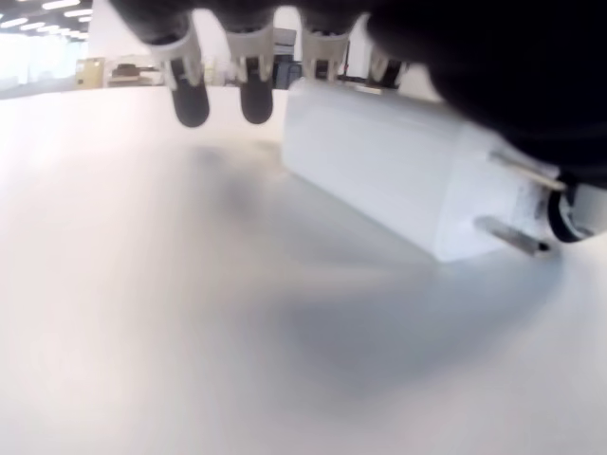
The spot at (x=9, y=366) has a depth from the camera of 3.9 centimeters.
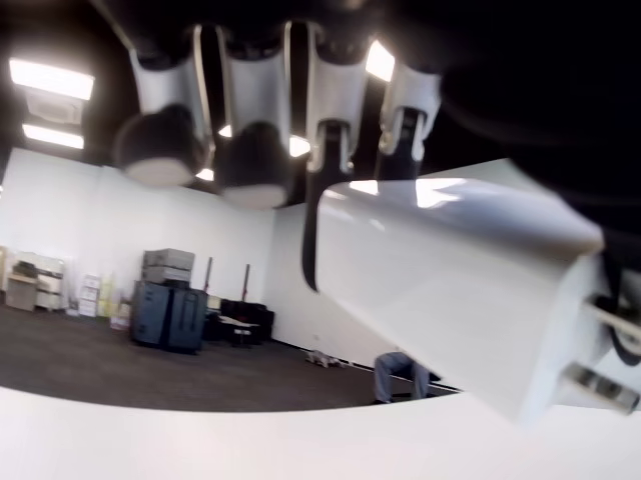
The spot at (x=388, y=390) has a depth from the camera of 317.3 centimeters.
